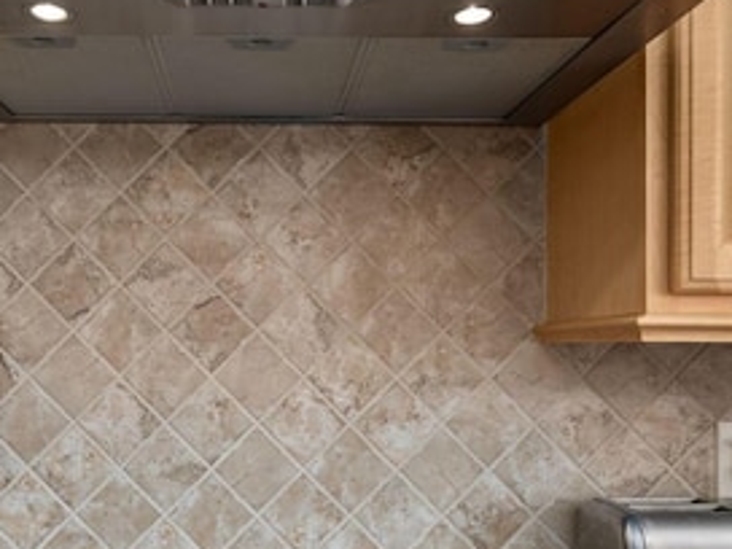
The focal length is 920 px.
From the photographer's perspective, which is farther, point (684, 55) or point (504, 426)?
point (504, 426)

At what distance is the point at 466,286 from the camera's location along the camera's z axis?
4.87ft

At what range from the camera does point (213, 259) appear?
1.44 meters

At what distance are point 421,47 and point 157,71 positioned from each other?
34cm

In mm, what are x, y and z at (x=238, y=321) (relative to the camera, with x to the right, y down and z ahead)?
(-203, 75, 1433)

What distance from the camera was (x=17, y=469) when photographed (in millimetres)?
1363

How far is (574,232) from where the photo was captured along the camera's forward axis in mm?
1376

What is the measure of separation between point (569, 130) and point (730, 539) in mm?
617

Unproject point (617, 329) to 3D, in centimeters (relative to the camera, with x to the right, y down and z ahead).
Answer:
(31, 7, 120)

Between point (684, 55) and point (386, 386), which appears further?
point (386, 386)

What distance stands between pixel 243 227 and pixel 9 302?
0.39m

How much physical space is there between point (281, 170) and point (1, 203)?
0.44 meters

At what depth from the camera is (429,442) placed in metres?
1.45

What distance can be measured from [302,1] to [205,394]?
65cm

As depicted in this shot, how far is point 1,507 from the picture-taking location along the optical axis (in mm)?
1353

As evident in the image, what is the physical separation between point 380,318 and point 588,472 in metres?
0.41

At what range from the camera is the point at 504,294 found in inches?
58.6

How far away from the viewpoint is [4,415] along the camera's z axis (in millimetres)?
1370

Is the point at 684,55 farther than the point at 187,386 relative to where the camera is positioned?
No

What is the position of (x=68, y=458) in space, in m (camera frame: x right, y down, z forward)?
(-0.47, 0.29, 1.38)

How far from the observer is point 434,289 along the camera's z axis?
1479mm
